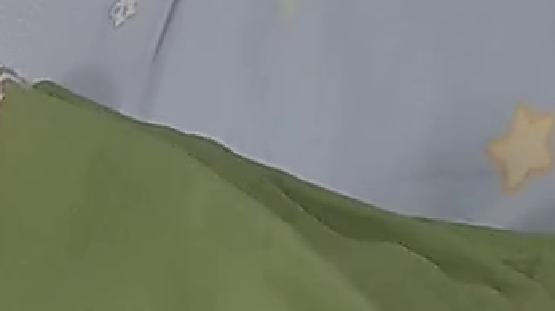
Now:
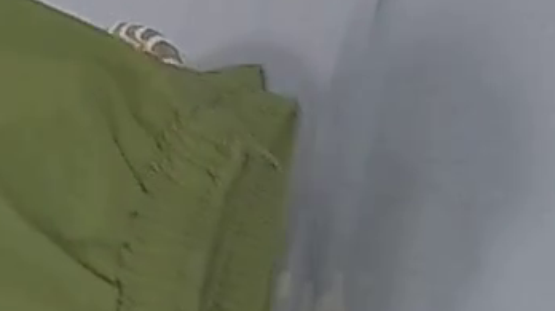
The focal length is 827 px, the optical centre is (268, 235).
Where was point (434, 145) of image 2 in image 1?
hidden
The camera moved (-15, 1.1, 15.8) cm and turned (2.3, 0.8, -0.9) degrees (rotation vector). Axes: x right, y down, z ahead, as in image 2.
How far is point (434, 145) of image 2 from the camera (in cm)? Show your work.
In image 1: hidden, so can't triangulate
Depth by eye ~ 38.2 cm
